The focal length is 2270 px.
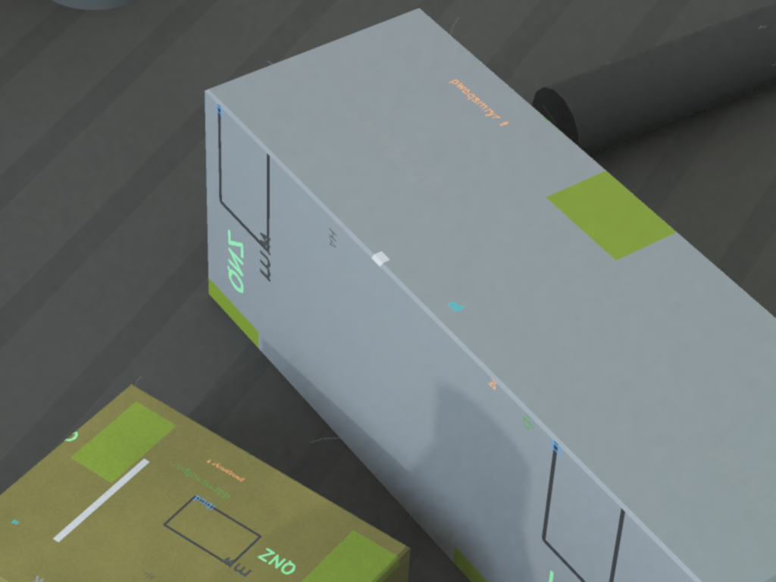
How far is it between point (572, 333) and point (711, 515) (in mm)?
63

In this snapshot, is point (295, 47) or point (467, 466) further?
point (295, 47)

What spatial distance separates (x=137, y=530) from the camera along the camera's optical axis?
555 mm

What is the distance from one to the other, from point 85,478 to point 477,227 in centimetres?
11.7

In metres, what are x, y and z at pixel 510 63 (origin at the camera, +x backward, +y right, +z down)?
(-0.745, 0.040, -0.075)

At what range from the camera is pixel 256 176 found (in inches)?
23.61

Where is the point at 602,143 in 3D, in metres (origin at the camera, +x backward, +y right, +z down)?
(-0.700, 0.066, -0.046)

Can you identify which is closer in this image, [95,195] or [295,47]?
[95,195]

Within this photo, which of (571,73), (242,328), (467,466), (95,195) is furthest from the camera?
(571,73)

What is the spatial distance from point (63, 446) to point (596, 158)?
217 mm

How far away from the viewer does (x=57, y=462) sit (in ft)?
1.871

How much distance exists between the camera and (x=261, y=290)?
62.6cm

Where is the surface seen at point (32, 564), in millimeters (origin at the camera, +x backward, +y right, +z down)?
(-546, -86, 66)

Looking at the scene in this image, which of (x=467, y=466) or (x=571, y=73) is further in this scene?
(x=571, y=73)

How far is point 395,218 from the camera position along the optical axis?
0.571 metres

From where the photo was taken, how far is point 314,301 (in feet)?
1.966

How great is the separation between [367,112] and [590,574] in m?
0.145

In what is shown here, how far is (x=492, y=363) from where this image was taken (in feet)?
1.754

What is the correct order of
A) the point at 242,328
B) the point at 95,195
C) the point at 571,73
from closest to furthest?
the point at 242,328 → the point at 95,195 → the point at 571,73

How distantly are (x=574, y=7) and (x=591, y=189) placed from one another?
0.200 meters

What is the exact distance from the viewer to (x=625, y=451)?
1.692 ft

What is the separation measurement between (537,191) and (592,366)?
6.4cm

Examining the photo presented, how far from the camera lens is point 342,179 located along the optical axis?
1.907 feet
